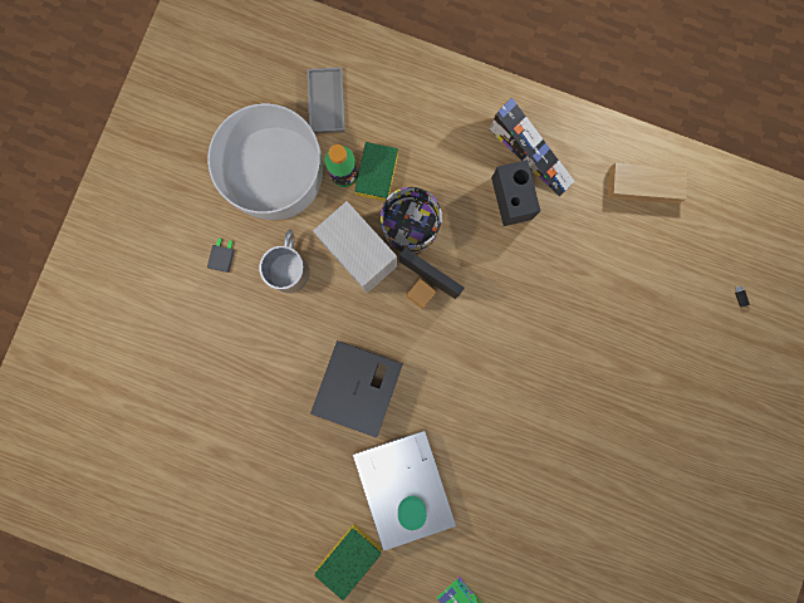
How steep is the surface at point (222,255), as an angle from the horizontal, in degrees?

1 deg

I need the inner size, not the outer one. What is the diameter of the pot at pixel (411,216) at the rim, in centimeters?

10.4 cm

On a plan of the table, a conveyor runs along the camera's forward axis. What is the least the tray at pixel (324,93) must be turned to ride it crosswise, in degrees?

87 deg

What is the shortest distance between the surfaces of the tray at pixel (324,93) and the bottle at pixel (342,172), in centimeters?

5.6 cm

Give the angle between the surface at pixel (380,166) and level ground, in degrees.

0 deg

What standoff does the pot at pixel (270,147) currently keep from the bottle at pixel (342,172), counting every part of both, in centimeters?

0.8 cm

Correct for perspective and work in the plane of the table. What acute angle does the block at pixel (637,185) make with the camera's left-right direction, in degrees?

5 deg

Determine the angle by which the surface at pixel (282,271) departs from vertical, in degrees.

90 deg

